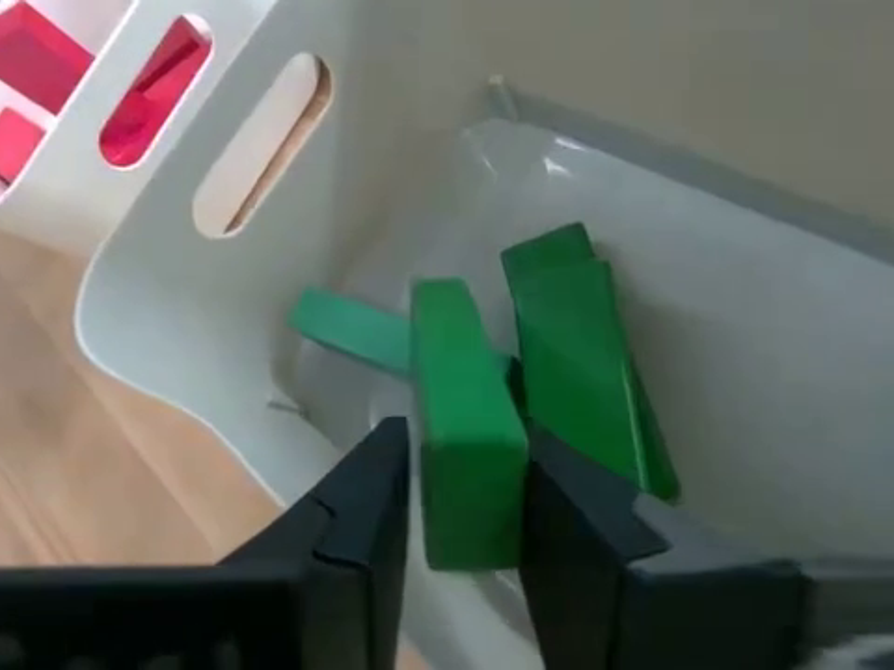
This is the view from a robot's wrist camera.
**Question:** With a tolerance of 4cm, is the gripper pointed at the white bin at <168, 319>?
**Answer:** Nope.

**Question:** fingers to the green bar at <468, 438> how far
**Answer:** 2.7cm.

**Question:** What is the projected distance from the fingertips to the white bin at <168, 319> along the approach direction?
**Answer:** 6.3cm.

